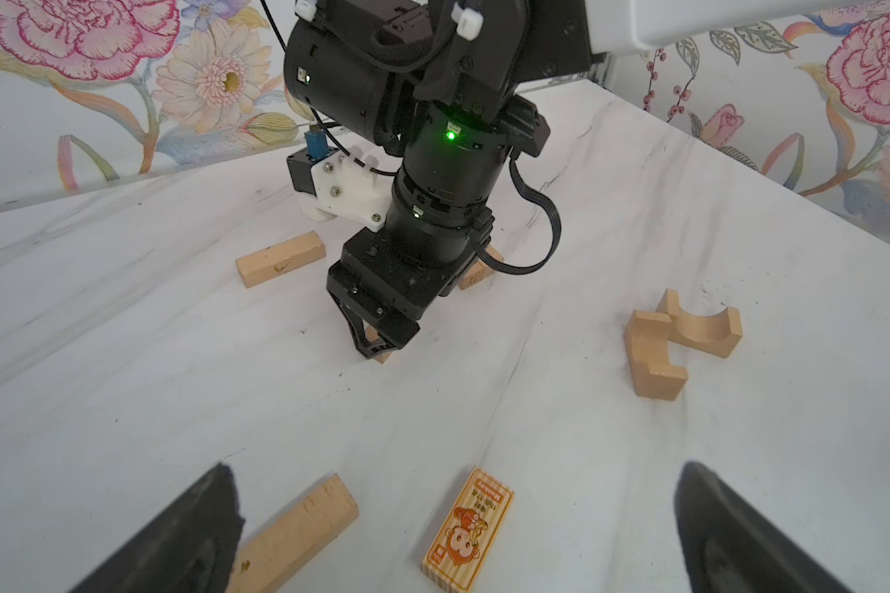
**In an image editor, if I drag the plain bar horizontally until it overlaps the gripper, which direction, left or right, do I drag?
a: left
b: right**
b

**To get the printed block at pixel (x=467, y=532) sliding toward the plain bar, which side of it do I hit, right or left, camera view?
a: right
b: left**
a

